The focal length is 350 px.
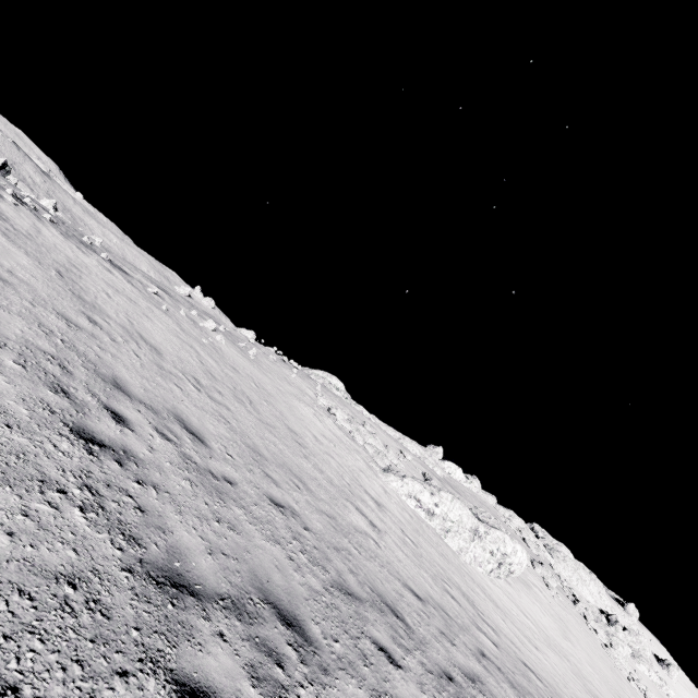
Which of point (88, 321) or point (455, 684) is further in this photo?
point (88, 321)

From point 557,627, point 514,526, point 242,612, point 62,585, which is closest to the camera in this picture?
point 62,585

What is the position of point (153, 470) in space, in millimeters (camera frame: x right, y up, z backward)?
(-2822, -1753, -5031)

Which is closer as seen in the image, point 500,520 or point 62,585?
point 62,585

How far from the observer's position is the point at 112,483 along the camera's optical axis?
4.15 meters

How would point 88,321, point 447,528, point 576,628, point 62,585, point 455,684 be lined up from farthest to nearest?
point 576,628
point 447,528
point 88,321
point 455,684
point 62,585

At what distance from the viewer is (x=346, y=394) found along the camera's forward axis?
40188 millimetres

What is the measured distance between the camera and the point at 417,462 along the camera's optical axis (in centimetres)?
3088

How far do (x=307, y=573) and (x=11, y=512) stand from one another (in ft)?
14.7

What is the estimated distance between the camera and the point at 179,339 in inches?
512

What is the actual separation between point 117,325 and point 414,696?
1020 centimetres

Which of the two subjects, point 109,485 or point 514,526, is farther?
point 514,526

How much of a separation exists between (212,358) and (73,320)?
22.2 ft

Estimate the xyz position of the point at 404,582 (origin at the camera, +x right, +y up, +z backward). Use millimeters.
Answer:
(1542, -6551, -9773)

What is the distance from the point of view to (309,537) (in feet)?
24.2

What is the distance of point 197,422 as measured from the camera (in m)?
7.96

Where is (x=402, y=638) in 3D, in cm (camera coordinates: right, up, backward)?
(105, -562, -677)

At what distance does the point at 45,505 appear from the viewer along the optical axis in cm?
321

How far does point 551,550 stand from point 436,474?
65438mm

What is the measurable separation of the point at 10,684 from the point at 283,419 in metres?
12.8

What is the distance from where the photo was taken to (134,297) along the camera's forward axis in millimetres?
13609

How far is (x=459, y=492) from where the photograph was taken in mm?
35656

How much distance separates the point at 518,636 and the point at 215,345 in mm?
19299
